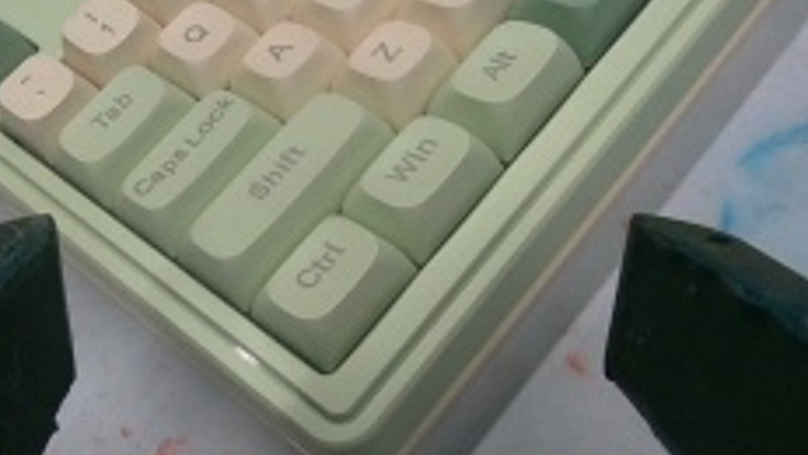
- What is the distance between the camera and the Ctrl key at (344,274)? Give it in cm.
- ~11.8 cm.
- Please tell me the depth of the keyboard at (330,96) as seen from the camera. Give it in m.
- ~0.134 m.
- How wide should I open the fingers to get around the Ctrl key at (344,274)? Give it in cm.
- ~2.1 cm.
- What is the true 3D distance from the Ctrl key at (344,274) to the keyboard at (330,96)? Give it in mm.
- ~36 mm.
